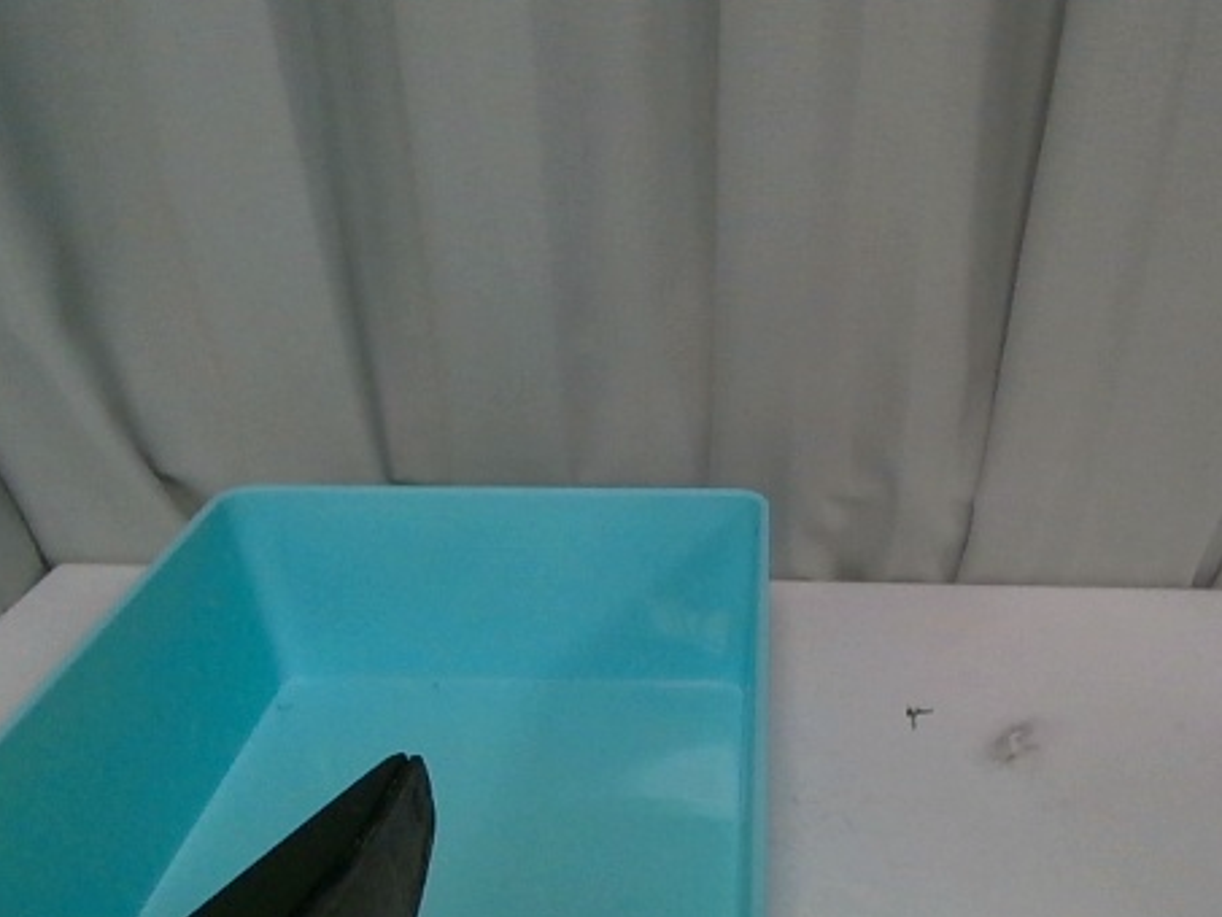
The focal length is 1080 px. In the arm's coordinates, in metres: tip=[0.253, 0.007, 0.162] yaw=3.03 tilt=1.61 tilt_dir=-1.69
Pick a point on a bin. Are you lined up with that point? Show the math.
Bin: pixel (759, 686)
Spot straight below the gripper: below the picture
Offset right in the picture ≈ -0.002 m
Offset up in the picture ≈ 0.230 m
Picture right, in the arm's axes = (cos(yaw), sin(yaw)) = (cos(3.03), sin(3.03)) = (-0.994, 0.111)
Picture up, in the arm's axes = (-sin(yaw), cos(yaw)) = (-0.111, -0.994)
Move = offset right × picture right + offset up × picture up = -0.002 × (-0.994, 0.111) + 0.230 × (-0.111, -0.994) = (-0.024, -0.229) m
New position = tip + move = (0.253, 0.007) + (-0.024, -0.229) = (0.229, -0.222) m
Length of the move = √((-0.024)² + (-0.229)²) = 0.230 m
Lined up (within 0.02 m)? 0.230 ≥ 0.02, so no
